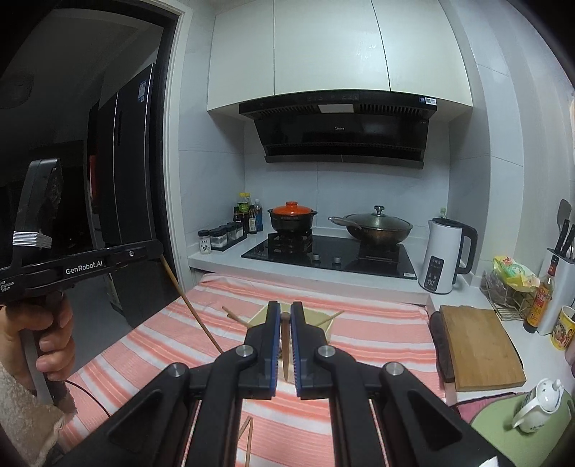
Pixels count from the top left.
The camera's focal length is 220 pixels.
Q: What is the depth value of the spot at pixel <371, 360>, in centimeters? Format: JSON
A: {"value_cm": 46.2}
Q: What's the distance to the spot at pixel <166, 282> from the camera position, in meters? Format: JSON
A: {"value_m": 1.017}
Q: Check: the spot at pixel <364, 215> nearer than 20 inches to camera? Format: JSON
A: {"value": false}
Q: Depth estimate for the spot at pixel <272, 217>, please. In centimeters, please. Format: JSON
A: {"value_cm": 106.8}
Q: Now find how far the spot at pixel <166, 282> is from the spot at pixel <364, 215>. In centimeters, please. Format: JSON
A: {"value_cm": 102.8}
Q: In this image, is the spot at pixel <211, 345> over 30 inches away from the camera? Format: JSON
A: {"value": false}
